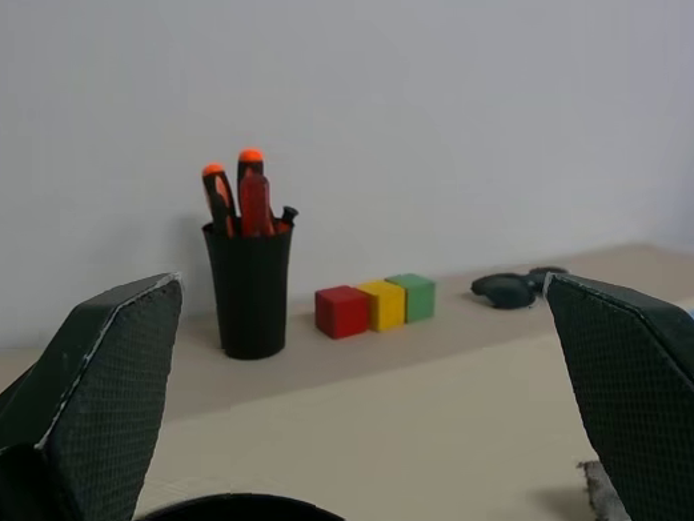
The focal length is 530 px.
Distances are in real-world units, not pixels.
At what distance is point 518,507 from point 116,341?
28.8cm

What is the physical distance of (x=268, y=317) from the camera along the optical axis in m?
0.48

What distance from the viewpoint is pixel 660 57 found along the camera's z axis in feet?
2.74

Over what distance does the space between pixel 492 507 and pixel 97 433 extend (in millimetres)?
282

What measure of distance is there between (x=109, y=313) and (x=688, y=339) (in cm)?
7.8

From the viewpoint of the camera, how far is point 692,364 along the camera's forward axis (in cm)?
6.8

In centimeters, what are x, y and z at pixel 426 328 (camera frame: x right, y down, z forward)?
(8.2, 7.1, 56.0)

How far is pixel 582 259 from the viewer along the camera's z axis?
32.09 inches

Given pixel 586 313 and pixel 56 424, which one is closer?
pixel 56 424

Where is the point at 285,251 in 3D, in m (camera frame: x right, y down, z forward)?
(-0.055, -0.008, 0.473)

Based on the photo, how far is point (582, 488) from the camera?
0.32 meters

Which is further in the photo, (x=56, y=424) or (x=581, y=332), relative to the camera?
(x=581, y=332)

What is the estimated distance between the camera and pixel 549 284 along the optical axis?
0.347ft

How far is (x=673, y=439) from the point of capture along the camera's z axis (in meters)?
0.07

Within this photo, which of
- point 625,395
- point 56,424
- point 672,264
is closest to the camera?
point 56,424

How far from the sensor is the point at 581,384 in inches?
3.71

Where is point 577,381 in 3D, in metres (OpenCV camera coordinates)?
(0.040, 0.021, 0.096)

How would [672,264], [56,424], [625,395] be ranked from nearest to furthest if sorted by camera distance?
1. [56,424]
2. [625,395]
3. [672,264]

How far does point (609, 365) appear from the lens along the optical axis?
84mm

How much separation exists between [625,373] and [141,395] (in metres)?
0.07
